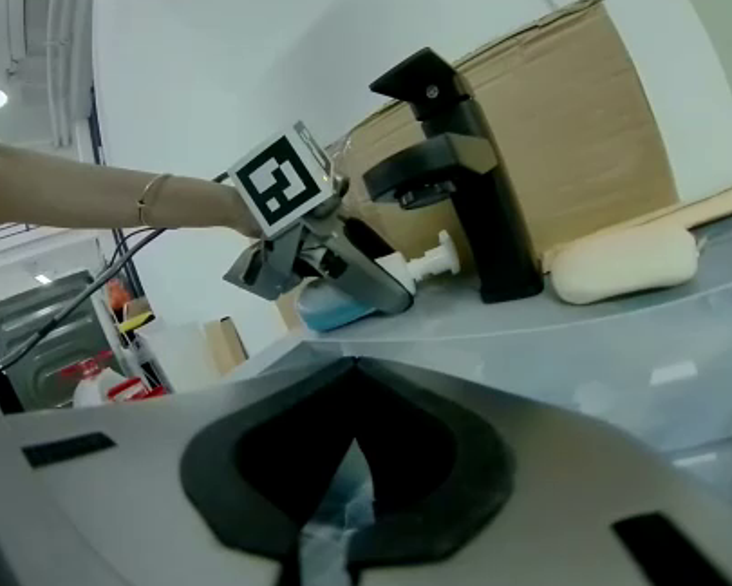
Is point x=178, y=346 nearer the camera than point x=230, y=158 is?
no
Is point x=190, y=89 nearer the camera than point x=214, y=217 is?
no
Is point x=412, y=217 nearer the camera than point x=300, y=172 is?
no
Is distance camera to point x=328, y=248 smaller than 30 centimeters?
yes
